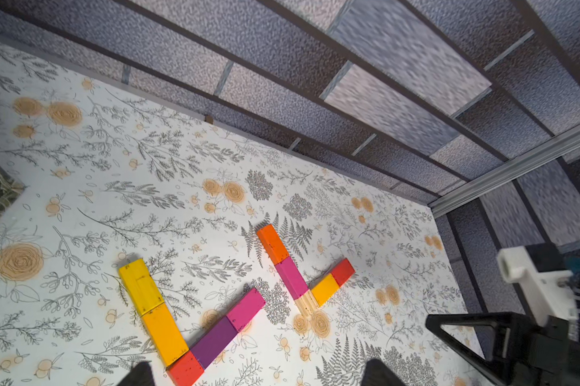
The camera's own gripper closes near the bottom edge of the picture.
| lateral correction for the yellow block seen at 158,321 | Left by 113 mm |
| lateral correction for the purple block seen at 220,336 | Left |
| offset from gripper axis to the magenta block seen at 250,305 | Left by 7 mm; down by 190 mm |
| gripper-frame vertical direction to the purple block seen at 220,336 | Down |
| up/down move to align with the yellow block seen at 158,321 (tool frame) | Down by 157 mm |
